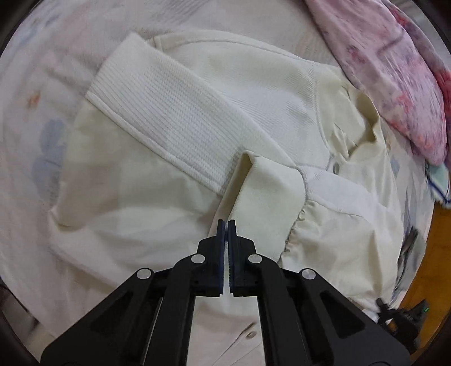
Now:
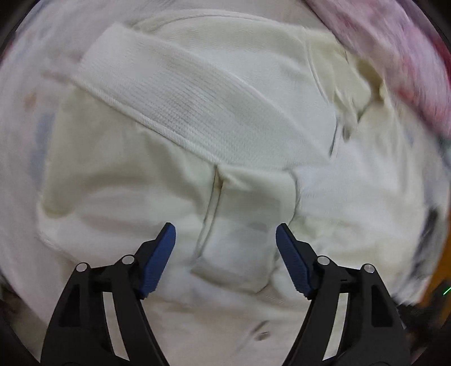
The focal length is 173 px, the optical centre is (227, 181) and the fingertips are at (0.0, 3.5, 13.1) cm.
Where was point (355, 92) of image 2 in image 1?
[349, 131]
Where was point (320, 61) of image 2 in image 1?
[325, 100]
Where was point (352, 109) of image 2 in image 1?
[345, 146]
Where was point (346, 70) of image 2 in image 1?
[344, 109]
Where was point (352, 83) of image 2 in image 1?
[348, 121]
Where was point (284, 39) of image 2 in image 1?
[294, 74]
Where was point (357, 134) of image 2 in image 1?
[347, 167]
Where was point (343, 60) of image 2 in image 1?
[344, 98]
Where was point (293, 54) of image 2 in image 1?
[300, 91]
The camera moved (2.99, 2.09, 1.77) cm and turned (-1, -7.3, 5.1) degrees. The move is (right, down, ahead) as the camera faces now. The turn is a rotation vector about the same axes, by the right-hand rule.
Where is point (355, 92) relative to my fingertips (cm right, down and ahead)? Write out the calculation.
Same point in image 1: (349, 131)
Lens distortion: too large to triangulate
Depth by eye: about 15.2 cm
Right of the camera: about 16.3 cm
Down from the camera: about -11.2 cm
Offset = (right, down, depth) - fingertips = (16.3, -11.2, 15.2) - (0.0, 3.5, 13.1) = (16.3, -14.7, 2.1) cm
If I closed now, would that point be between the fingertips? no
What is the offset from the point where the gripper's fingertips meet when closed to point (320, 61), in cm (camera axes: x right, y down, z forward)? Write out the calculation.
Same point in image 1: (325, 100)
Lens distortion: too large to triangulate
Depth by eye: about 14.9 cm
Right of the camera: about 11.4 cm
Down from the camera: about -14.6 cm
Offset = (right, down, depth) - fingertips = (11.4, -14.6, 14.9) - (0.0, 3.5, 13.1) = (11.4, -18.1, 1.8) cm
If I closed now, would that point be between the fingertips? no
